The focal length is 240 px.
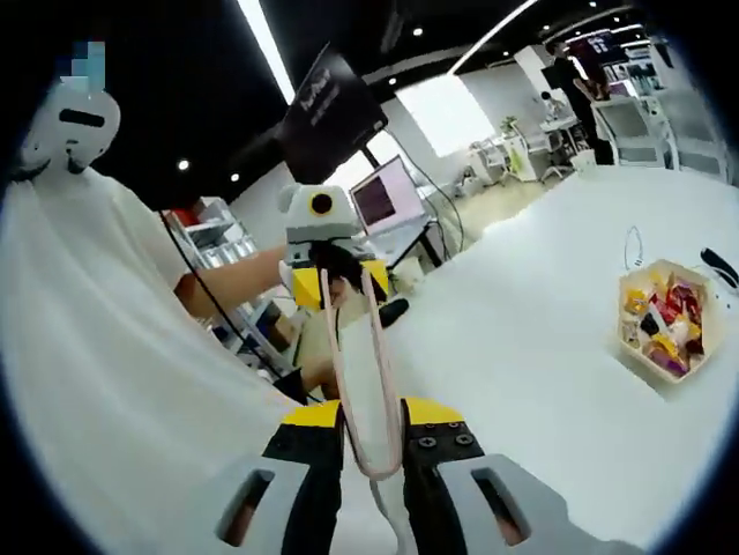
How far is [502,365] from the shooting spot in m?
0.307

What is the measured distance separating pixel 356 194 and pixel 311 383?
0.836m

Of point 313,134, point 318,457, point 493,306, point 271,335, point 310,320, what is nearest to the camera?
point 318,457

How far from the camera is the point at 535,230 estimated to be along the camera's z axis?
21.36 inches

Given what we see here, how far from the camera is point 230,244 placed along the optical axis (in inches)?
92.82

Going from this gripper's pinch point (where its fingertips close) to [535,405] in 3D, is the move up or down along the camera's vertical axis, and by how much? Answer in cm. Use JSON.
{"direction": "down", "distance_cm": 9.1}

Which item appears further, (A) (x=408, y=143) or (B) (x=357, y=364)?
(A) (x=408, y=143)

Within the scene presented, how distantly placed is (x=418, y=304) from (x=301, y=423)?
533 millimetres

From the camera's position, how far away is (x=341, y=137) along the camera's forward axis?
0.628m

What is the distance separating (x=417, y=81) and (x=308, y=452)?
19.185 ft

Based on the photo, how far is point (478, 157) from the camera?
3775mm

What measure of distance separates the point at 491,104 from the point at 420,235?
18.095 ft

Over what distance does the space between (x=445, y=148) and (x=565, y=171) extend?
2.612m

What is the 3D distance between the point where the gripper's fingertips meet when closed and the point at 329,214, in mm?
195

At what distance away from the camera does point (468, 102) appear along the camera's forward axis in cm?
394.5

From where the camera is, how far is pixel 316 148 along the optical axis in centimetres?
74.7

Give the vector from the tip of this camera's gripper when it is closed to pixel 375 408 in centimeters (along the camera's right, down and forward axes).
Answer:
(-0.7, 15.4, 25.2)

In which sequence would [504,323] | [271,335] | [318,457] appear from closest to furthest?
1. [318,457]
2. [504,323]
3. [271,335]

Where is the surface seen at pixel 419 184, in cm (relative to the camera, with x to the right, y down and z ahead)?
(92.4, -203.4, 454.6)

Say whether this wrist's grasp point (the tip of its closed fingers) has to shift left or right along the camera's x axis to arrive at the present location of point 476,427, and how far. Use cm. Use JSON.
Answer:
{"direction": "right", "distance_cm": 11.9}

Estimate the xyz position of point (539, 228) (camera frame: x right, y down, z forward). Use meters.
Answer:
(0.450, -0.156, 0.538)

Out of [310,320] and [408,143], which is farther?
[408,143]

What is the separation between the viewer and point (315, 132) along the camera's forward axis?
0.697 metres

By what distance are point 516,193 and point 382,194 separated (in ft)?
10.230

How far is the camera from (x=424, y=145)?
4.304 m

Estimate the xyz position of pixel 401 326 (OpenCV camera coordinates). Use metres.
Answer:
(0.064, 0.094, 0.559)

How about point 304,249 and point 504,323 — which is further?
point 504,323
